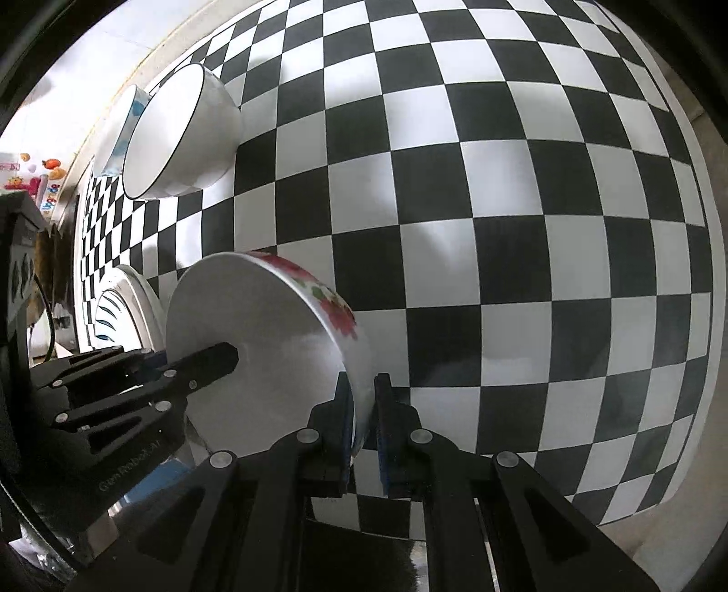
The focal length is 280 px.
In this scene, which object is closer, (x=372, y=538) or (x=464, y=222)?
(x=464, y=222)

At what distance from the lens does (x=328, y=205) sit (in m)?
0.179

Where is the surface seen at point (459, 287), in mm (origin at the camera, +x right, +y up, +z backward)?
(56, 12, -157)

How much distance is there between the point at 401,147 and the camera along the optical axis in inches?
6.23

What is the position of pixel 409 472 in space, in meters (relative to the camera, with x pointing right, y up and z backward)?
(0.012, -0.043, -0.066)

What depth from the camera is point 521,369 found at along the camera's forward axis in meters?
0.149

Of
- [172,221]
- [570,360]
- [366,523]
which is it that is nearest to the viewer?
[570,360]

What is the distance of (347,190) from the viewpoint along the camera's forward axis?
173 mm

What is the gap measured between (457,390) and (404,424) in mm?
92

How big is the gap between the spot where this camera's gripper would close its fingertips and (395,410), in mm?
38

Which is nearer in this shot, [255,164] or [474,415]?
[474,415]

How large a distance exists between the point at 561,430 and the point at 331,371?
0.158m

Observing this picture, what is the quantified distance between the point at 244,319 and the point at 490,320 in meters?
0.146

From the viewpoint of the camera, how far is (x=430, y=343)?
166mm

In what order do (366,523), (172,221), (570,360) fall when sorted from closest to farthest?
1. (570,360)
2. (366,523)
3. (172,221)

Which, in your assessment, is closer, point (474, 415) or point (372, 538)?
point (474, 415)

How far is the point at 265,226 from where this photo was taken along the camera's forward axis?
0.198 meters

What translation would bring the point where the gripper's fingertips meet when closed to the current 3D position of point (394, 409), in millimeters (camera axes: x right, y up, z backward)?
(10, 2, 36)

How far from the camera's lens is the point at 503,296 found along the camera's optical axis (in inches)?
5.86

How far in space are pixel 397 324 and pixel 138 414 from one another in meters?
0.152

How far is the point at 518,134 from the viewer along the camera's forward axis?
0.433 ft

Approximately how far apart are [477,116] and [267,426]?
0.240 meters

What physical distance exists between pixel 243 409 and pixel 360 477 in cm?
9.8

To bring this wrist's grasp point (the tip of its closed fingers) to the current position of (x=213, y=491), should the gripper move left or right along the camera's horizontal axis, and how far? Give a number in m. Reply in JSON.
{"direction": "left", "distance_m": 0.036}

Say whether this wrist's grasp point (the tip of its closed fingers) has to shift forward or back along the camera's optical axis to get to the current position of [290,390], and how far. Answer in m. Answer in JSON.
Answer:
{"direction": "forward", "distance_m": 0.040}

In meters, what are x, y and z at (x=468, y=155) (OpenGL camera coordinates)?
(0.064, 0.092, -0.145)

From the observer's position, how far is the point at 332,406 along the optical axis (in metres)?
0.094
